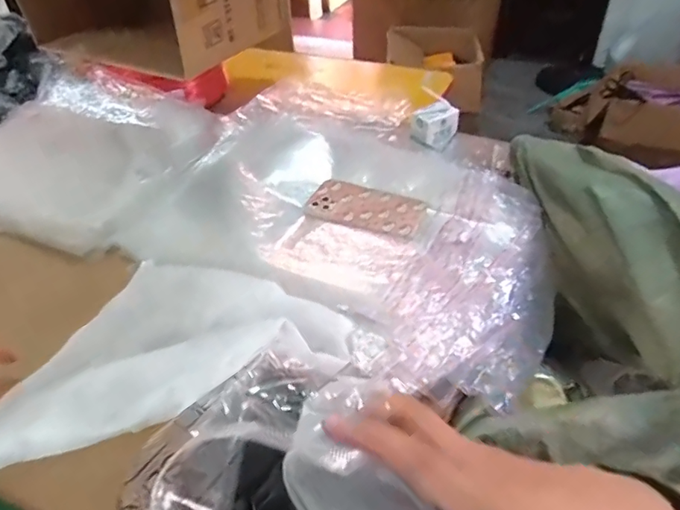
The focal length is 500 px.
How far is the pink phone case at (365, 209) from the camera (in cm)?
69.2
